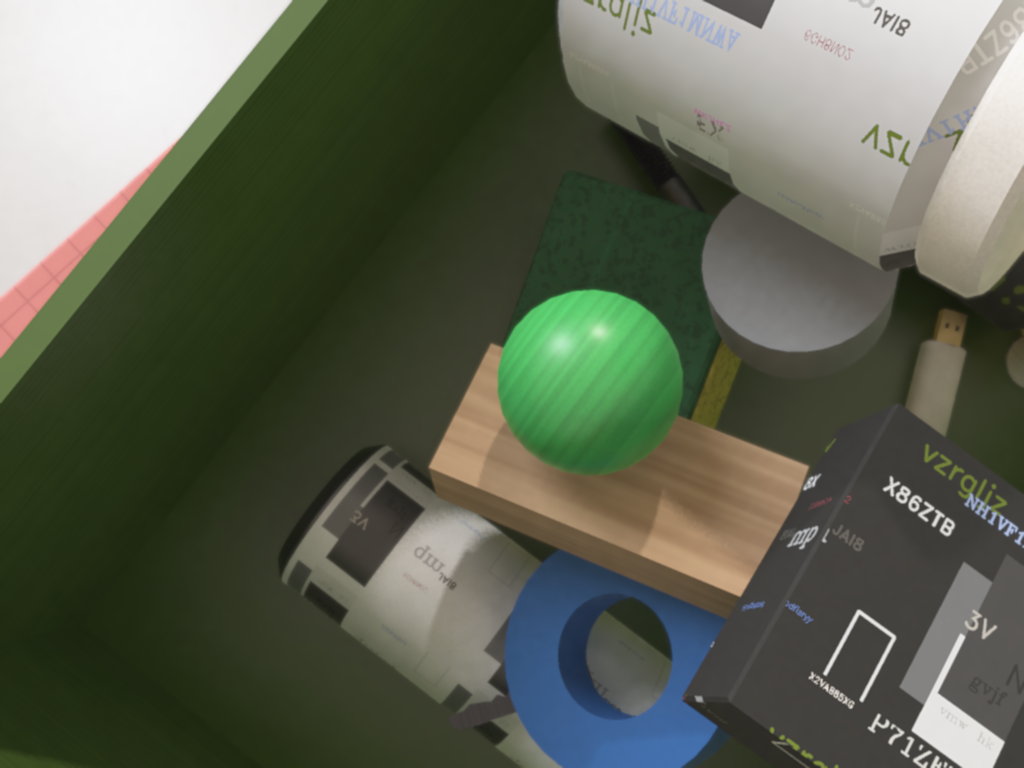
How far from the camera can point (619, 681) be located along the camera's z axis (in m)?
0.334

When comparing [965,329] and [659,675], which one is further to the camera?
[965,329]

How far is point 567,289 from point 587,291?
90 millimetres

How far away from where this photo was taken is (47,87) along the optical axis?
1271 mm

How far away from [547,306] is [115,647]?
21.6 centimetres

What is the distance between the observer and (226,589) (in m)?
0.386

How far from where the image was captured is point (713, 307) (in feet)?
0.972

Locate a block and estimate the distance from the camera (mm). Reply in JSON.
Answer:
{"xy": [635, 515], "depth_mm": 274}

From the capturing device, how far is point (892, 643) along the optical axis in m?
0.240

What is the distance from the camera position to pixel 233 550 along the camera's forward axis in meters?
0.388

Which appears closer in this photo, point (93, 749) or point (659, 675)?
point (93, 749)

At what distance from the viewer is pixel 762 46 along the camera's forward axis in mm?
231

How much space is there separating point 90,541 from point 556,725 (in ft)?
0.475

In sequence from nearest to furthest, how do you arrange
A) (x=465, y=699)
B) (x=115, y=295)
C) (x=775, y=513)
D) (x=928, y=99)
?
(x=928, y=99) < (x=115, y=295) < (x=775, y=513) < (x=465, y=699)

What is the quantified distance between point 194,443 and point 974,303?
0.252 metres

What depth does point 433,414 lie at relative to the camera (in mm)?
394

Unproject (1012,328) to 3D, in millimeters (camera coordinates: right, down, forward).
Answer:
(159, -18, 366)

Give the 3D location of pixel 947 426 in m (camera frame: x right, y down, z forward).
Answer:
(0.146, 0.014, 0.384)
